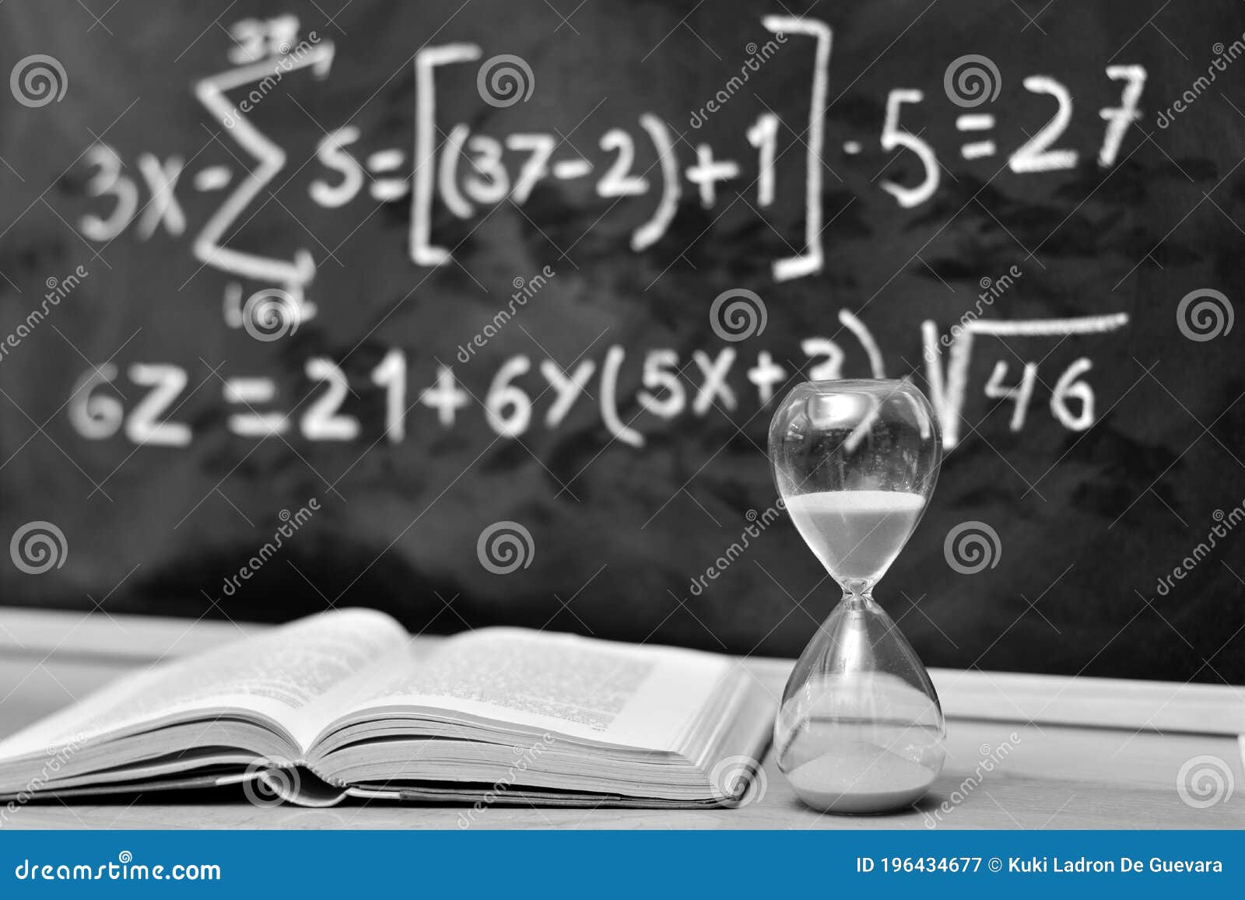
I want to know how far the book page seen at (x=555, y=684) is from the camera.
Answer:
approximately 65.4cm
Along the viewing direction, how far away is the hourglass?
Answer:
approximately 58.8cm
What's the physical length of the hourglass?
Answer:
approximately 13.9cm
